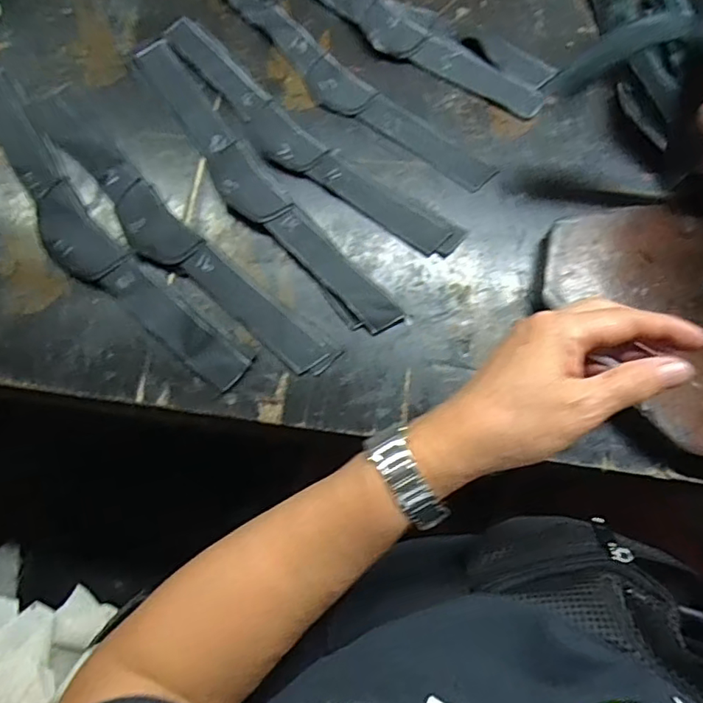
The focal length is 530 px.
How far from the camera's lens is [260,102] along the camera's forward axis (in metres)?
0.416

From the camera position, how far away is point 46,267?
37.8 centimetres

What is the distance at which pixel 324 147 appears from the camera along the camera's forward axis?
403 mm

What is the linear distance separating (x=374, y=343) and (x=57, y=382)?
217mm

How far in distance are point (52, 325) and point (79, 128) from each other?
158 millimetres

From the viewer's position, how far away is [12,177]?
39.7 cm

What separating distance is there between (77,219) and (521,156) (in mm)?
336

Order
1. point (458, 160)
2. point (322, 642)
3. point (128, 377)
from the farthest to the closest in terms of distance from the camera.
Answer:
point (458, 160) > point (128, 377) > point (322, 642)

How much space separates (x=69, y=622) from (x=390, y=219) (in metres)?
0.459

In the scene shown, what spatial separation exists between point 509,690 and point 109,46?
0.519m

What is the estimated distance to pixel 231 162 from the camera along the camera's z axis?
0.396 metres

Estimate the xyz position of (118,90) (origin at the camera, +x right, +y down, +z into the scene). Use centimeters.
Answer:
(-18.4, -20.6, 41.9)

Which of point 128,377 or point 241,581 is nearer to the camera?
point 241,581

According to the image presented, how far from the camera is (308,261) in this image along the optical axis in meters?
0.378

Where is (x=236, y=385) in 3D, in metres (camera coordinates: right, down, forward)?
(-0.078, 0.023, 0.364)

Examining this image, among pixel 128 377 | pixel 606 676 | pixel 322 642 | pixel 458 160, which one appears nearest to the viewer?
pixel 606 676

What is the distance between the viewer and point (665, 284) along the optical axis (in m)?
0.361

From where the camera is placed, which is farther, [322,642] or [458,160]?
[458,160]

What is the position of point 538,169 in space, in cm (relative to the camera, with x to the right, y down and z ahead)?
(14.4, -14.1, 41.0)

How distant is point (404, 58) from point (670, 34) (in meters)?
0.193

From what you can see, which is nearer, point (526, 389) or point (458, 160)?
point (526, 389)

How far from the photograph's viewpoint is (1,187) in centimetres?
39.5

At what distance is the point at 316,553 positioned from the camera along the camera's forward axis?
0.268 m
